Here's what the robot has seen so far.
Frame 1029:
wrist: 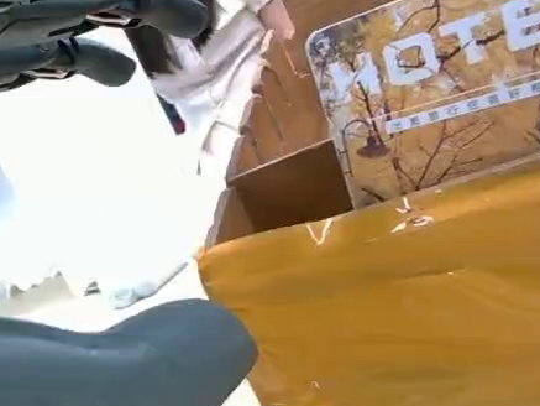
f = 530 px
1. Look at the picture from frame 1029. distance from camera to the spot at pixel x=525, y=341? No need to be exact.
11 cm
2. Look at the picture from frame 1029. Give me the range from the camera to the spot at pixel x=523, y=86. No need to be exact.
10 cm
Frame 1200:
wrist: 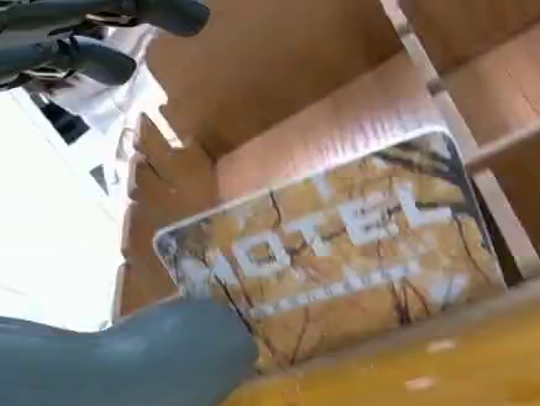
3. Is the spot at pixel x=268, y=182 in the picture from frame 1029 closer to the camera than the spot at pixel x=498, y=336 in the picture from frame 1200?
no
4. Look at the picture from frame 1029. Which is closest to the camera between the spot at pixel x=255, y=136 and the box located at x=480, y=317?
the box located at x=480, y=317
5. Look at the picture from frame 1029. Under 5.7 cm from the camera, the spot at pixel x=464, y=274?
no
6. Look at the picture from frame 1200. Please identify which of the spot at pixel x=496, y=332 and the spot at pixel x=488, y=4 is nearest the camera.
the spot at pixel x=496, y=332
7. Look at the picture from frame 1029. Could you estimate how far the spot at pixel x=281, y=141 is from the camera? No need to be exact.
19 cm
